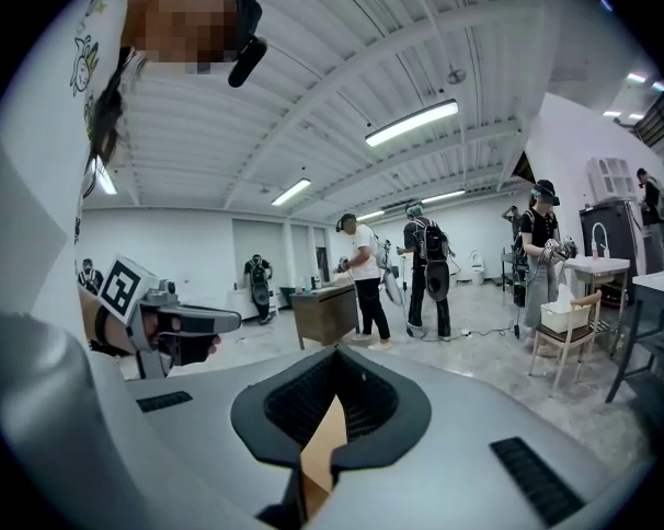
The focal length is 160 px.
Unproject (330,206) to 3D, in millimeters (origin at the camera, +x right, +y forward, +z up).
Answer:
(-52, 4774, 1748)

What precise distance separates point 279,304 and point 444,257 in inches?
161.91

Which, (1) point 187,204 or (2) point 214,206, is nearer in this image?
(1) point 187,204

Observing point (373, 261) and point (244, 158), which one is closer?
point (373, 261)

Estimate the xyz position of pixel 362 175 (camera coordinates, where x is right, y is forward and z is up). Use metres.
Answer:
(0.599, 3.071, 1.803)

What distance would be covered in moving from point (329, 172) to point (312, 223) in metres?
2.602

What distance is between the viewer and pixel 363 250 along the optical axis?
1.698 metres

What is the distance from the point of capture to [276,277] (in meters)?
4.576

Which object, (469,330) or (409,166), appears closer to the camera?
(469,330)

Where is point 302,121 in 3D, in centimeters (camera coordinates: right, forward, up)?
(-37.9, 169.9, 182.7)

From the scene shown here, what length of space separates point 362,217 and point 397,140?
304.1 cm

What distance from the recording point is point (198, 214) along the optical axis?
3.185 meters

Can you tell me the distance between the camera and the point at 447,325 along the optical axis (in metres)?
1.664

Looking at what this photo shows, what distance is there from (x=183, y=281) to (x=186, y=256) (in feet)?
1.830

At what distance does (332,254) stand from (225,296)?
3526mm

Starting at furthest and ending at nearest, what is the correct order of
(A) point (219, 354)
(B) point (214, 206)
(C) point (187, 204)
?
(B) point (214, 206), (C) point (187, 204), (A) point (219, 354)

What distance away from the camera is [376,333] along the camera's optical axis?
2.243 metres

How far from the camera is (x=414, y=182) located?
3671 mm

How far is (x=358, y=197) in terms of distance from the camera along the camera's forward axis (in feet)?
14.688

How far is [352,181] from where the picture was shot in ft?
10.628

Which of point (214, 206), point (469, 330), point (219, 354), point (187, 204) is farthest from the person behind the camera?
point (214, 206)

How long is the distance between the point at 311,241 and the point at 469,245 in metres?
4.970

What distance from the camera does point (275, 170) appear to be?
2.696m
